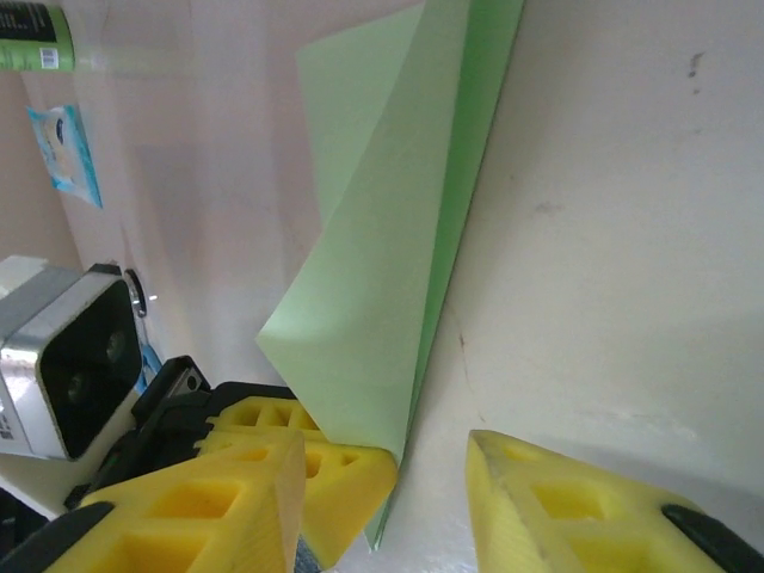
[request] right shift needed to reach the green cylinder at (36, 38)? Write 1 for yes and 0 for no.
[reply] 0
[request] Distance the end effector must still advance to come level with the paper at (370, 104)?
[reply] About 7.5 cm.
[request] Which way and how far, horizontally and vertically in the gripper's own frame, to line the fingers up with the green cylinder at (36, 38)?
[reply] Left: 27.0 cm, up: 8.2 cm.
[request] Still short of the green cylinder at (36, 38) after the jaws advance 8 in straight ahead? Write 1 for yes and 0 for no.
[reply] 1
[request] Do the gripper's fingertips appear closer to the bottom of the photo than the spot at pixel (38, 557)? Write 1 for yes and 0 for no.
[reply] 0.
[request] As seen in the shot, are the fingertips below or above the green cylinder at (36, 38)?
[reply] Below.
